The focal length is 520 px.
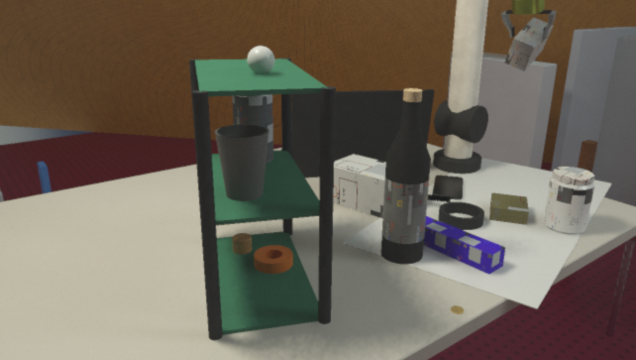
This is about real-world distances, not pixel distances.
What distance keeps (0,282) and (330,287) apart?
54.3 cm

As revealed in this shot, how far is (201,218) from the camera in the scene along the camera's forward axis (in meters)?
0.657

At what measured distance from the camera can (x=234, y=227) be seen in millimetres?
1052

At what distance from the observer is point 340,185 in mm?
1145

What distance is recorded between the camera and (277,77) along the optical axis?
0.710 m

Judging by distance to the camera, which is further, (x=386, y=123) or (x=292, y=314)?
(x=386, y=123)

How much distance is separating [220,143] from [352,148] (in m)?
0.647

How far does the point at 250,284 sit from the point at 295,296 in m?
0.082

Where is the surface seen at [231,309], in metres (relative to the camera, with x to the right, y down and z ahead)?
(-0.128, 0.191, 0.774)

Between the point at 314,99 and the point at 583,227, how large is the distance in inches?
25.41

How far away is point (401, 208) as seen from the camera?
878mm

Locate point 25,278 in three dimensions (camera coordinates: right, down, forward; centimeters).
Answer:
(-47.9, 16.0, 86.7)

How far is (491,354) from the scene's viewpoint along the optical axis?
1956 millimetres

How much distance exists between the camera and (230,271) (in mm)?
878

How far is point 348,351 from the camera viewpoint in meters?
0.695

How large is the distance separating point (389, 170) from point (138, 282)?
453 mm

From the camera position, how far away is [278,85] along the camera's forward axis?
2.139 feet

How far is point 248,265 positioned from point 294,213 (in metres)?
0.246

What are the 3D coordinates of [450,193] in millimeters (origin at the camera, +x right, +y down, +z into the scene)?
(310, 32, 1208)
